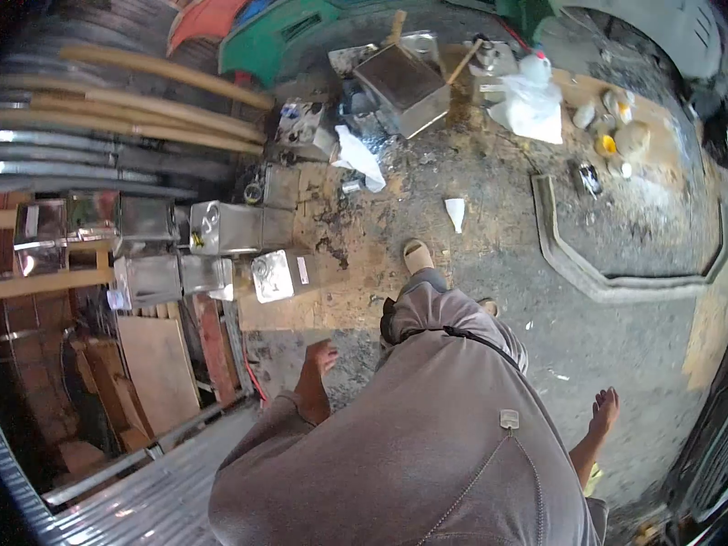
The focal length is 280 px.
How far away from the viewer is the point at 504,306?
1.273 metres

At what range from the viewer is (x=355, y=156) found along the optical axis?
4.510ft

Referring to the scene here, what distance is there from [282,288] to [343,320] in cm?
42.5

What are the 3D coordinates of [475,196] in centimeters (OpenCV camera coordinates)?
(54.9, -38.0, 126.4)

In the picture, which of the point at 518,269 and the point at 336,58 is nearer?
the point at 336,58

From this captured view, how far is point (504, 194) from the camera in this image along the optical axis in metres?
1.216

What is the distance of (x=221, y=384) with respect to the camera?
5.064ft

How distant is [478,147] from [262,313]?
1.595 meters

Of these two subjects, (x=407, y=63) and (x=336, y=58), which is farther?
(x=336, y=58)

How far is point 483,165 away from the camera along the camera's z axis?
4.041ft

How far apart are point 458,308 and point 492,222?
0.872 metres

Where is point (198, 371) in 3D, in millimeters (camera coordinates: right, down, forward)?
(-1170, 694, 1631)

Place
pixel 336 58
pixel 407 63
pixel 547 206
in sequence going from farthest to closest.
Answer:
pixel 547 206, pixel 336 58, pixel 407 63

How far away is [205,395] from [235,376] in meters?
0.269

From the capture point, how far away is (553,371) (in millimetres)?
1193

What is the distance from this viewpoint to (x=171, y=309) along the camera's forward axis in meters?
1.466

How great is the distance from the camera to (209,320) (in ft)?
5.237

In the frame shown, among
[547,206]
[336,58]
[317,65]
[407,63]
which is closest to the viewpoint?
[407,63]

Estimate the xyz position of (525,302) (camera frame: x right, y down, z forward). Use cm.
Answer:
(80.9, 15.3, 123.3)

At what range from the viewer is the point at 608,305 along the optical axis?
1.049m

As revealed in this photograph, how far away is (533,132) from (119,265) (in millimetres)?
2091

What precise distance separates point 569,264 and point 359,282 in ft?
3.692

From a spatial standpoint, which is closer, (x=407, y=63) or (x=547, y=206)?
(x=407, y=63)
